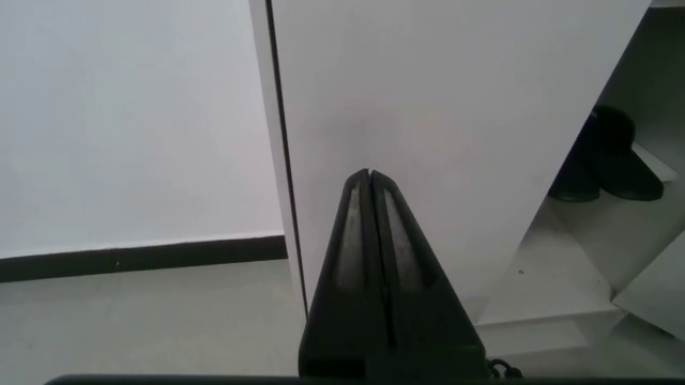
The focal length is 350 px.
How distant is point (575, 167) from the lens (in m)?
0.382

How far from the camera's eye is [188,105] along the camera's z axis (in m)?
0.465

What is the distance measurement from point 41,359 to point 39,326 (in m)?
0.063

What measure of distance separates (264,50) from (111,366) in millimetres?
585

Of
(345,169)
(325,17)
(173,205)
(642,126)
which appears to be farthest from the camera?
(173,205)

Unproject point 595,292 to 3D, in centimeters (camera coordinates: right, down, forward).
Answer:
(36.3, 13.5, 49.6)

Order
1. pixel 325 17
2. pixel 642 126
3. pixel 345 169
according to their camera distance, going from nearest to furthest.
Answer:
pixel 325 17 < pixel 345 169 < pixel 642 126

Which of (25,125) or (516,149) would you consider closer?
(516,149)

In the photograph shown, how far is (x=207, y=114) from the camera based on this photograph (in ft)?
1.564

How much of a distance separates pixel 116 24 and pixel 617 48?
471mm

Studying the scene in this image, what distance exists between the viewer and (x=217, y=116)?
0.479 m

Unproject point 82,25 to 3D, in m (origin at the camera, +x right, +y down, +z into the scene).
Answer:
(-0.290, -0.194, 0.393)

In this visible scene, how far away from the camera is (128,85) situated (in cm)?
44.0

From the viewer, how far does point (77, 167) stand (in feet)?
1.680

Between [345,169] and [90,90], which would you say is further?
[90,90]

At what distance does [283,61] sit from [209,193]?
43.0 centimetres

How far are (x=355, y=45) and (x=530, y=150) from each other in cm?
15.6

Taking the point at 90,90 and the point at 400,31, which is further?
the point at 90,90

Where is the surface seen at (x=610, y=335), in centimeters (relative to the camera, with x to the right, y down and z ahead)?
(44.7, 22.8, 57.7)

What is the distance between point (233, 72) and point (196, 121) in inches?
3.61

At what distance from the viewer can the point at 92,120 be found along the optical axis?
0.467 m

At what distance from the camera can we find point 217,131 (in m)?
0.494

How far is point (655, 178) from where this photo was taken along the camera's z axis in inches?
14.57
